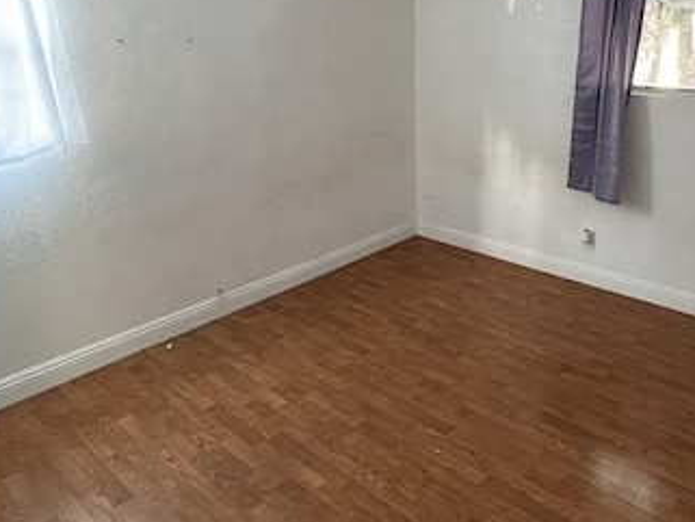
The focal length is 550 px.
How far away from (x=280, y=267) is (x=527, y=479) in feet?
6.72

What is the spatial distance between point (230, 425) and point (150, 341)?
870 mm

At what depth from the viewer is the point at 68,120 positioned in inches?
103

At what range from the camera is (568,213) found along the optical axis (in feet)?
11.0

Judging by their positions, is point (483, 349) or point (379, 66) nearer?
point (483, 349)

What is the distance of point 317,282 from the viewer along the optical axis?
3751 mm

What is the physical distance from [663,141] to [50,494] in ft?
10.4

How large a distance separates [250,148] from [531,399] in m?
2.03

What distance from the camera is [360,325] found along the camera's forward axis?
319 cm

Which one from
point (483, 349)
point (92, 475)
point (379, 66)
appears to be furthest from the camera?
point (379, 66)

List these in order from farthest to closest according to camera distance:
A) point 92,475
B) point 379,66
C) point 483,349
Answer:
1. point 379,66
2. point 483,349
3. point 92,475

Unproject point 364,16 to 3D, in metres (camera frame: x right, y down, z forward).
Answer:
(0.13, -1.61, 3.48)

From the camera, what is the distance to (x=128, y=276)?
9.89 ft

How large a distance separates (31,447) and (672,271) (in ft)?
10.4

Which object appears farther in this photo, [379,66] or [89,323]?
[379,66]

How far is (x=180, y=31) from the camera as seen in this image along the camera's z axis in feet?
9.20

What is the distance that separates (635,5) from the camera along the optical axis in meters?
2.57

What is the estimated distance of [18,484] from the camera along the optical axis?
2.37 m

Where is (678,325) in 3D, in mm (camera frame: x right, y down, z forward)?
(1872, 364, 2857)

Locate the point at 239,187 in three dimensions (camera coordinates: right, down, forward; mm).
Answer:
(-567, -446, 3281)

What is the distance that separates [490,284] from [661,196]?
1194mm

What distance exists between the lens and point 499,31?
3.31 meters
